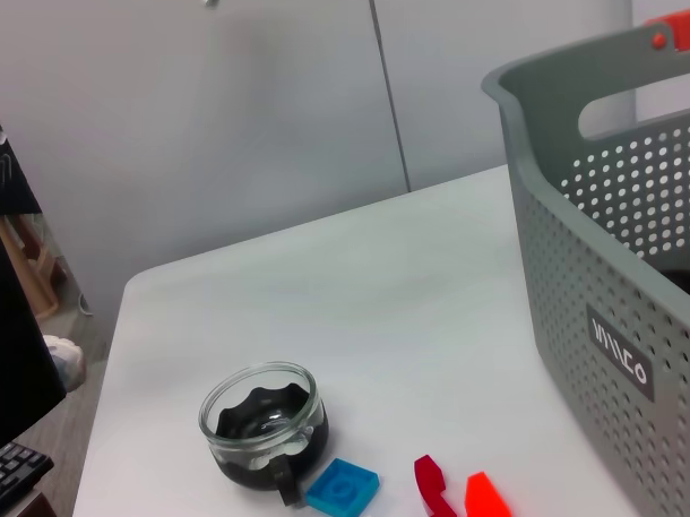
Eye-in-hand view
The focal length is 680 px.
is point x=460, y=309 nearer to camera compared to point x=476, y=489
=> No
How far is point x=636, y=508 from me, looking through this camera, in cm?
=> 34.2
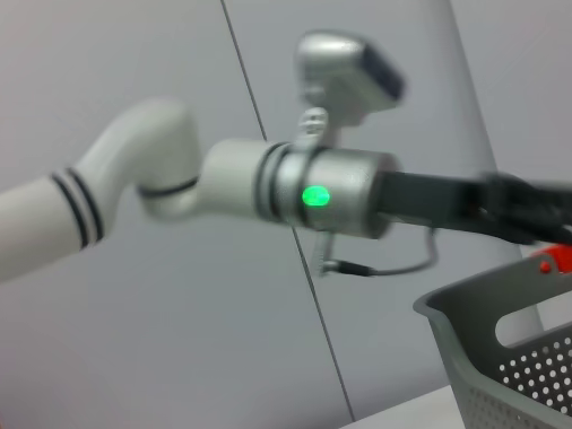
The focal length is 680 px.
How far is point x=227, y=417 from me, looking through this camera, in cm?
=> 83.2
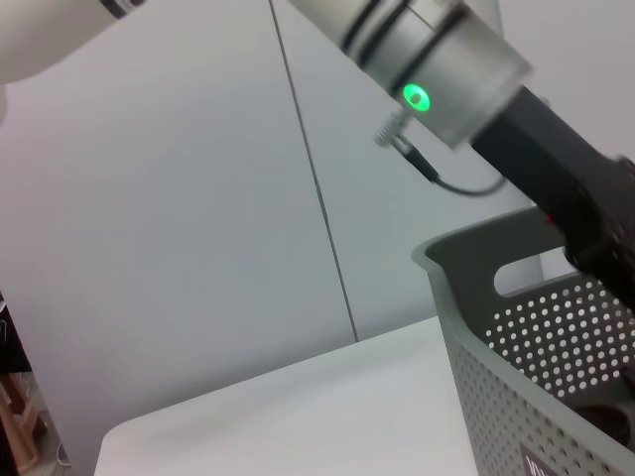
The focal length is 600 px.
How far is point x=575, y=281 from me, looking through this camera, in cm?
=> 48.5
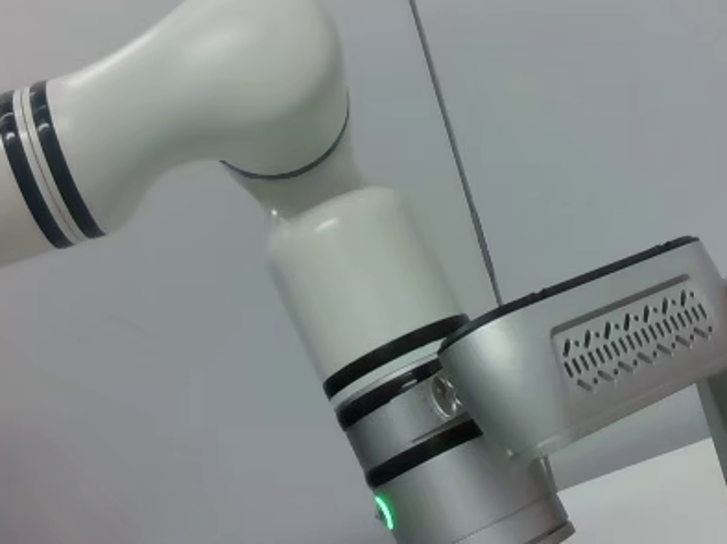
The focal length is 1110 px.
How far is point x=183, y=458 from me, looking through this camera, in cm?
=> 83.2
